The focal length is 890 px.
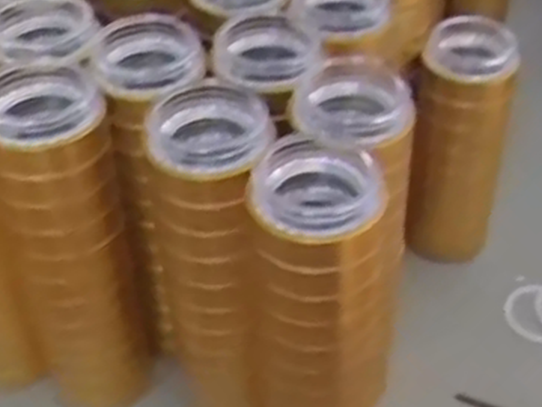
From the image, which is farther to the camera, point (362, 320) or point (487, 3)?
point (487, 3)

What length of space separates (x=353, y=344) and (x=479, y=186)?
0.845 ft

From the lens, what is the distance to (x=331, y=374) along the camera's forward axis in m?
0.486

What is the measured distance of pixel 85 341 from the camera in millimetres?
572

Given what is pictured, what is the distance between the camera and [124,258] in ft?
1.922

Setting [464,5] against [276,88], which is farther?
[464,5]

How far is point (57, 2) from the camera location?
21.72 inches

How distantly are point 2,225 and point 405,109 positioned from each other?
0.777 feet

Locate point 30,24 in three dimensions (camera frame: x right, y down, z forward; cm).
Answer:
(-14.6, -10.9, 54.8)

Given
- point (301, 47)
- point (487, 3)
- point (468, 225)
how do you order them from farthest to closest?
point (487, 3), point (468, 225), point (301, 47)

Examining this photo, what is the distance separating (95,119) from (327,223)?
0.478 feet

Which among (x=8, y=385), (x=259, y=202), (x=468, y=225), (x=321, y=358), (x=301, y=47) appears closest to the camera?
(x=259, y=202)

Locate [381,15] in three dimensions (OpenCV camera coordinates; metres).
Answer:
(0.071, -0.121, 0.568)

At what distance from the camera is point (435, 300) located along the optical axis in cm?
74.6

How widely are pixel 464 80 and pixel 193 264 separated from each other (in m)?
0.256

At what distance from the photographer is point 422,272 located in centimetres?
74.2

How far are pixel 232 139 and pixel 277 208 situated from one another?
8.5 centimetres

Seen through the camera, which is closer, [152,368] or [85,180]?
[85,180]

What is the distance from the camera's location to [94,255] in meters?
0.529

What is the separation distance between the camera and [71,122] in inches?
19.39

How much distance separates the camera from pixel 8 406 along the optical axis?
23.61 inches

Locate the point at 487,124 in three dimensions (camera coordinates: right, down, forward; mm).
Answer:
(158, -58, 640)

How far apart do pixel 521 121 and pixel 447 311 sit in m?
0.511
